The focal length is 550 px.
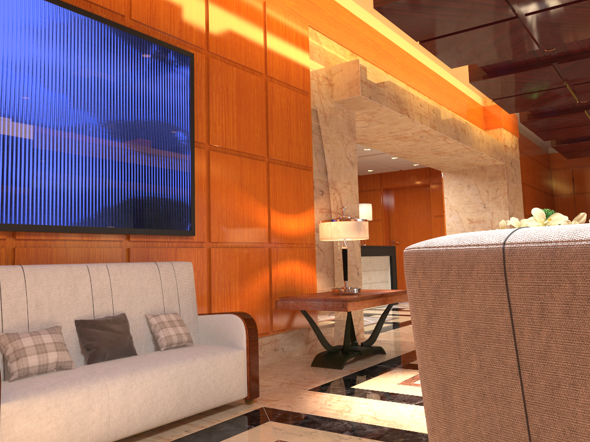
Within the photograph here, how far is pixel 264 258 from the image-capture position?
503cm

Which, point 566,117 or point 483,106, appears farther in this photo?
point 483,106

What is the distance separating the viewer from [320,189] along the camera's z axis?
5.98 metres

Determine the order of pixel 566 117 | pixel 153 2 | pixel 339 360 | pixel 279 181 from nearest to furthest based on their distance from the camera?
pixel 153 2
pixel 339 360
pixel 279 181
pixel 566 117

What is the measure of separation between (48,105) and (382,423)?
2.70m

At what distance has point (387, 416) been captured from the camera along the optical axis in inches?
130

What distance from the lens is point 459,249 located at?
32.7 inches

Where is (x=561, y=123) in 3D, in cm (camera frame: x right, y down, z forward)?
(490, -179, 1011)

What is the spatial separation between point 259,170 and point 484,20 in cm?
278

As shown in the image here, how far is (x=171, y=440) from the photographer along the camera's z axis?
2967 millimetres

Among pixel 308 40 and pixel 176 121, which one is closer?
pixel 176 121

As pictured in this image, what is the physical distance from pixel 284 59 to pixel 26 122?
292 centimetres

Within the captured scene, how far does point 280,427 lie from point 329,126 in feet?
12.6

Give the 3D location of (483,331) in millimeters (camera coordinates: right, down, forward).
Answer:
(272, 159, 808)

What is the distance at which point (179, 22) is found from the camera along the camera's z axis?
431 cm

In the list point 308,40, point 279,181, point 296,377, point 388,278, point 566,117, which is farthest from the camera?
point 388,278

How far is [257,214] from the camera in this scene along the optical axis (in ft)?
16.3

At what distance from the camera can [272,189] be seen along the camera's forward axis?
17.0 feet

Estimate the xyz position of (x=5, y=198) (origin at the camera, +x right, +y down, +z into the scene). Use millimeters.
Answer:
(-1608, -125, 3064)

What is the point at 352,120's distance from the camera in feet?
21.9

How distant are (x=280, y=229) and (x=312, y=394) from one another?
1778 mm

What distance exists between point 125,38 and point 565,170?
16.1 meters
